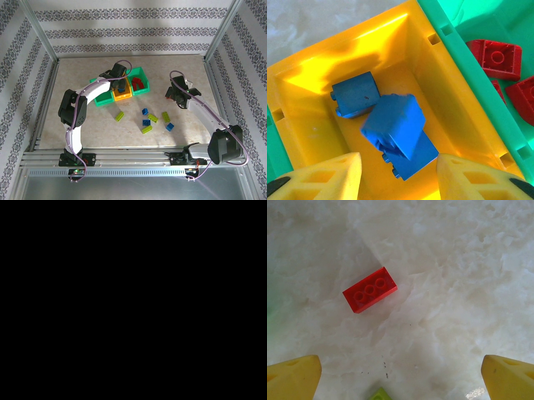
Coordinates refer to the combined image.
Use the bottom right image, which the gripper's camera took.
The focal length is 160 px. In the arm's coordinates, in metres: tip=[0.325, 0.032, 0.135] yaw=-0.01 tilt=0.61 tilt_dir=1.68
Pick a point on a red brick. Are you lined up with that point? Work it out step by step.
Red brick: pixel (370, 289)
Going straight down, the gripper lands at: (408, 342)
Gap right in the image ~ -0.049 m
Gap up in the image ~ 0.069 m
Image right, in the arm's axes = (cos(yaw), sin(yaw)) = (cos(-0.01), sin(-0.01)) = (1.000, -0.010)
Image up, in the arm's axes = (-sin(yaw), cos(yaw)) = (0.010, 1.000)
Move = gap right * image right + gap up * image up = -0.049 * (1.000, -0.010) + 0.069 * (0.010, 1.000) = (-0.048, 0.069) m
Goal = tip + move = (0.325, 0.032) + (-0.048, 0.069) = (0.277, 0.101) m
Distance to move = sqrt((-0.048)**2 + 0.069**2) = 0.084 m
Lined up (within 0.02 m)? 0.084 >= 0.02, so no
